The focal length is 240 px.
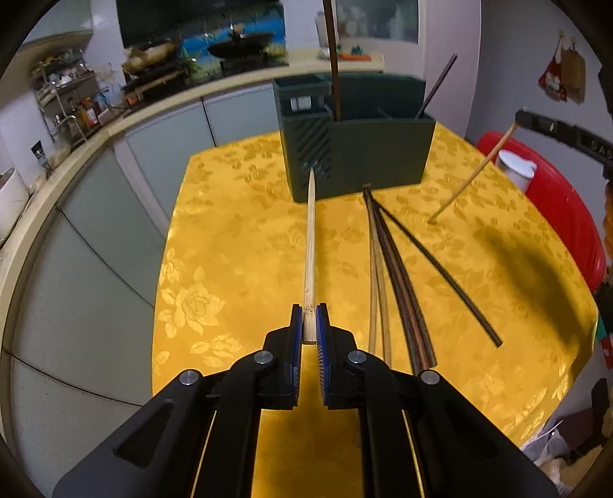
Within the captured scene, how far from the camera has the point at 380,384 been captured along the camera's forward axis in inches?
2.55

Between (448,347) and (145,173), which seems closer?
(448,347)

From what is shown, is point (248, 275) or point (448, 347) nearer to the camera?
point (448, 347)

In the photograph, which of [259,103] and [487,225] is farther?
[259,103]

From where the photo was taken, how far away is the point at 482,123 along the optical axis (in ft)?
4.858

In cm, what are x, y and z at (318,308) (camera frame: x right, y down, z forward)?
(0.6, 2.7, 11.6)

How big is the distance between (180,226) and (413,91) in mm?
399

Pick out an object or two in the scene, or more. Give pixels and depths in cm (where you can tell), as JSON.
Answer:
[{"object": "yellow cloth", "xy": [238, 245], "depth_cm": 28.8}, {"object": "pale bamboo chopstick", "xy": [309, 245]}, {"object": "green holder", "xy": [379, 153], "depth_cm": 28.2}]

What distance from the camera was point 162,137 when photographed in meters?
0.747

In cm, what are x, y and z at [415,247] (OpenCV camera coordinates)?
(13.3, -0.8, 26.4)

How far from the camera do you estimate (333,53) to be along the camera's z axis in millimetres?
162

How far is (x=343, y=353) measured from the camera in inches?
3.34

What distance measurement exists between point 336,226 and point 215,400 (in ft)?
0.832

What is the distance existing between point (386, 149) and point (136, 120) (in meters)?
0.945

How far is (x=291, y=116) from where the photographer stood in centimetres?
22.6

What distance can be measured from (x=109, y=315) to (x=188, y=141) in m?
0.731

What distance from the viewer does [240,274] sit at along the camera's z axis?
261mm

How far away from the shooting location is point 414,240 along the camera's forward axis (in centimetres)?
26.7
